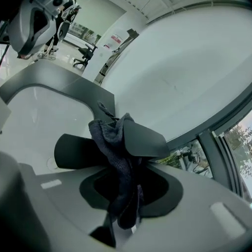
How far into the scene is the dark cloth at pixel 117,147, counting from the camera? Report lengths in m. No need to be exact. -> 0.09 meters.
Give me the depth of point 110,149. Report lengths in m. No need to be exact. -> 0.09 meters.
Between point 102,79 and the dark cloth at pixel 117,147, what's the distance? Report lengths in m. No need to be exact. -> 2.11 meters.
How far apart are point 169,142 and point 115,145 in real space, point to point? Report lengths in m. No need to be exact. -> 0.38 meters.
Distance of point 115,145 from the lens? Report lengths in m. No need to be exact. -> 0.09 meters.
how much farther is point 169,142 compared to point 122,126
Report lengths in m. No need to be exact. -> 0.27 meters.
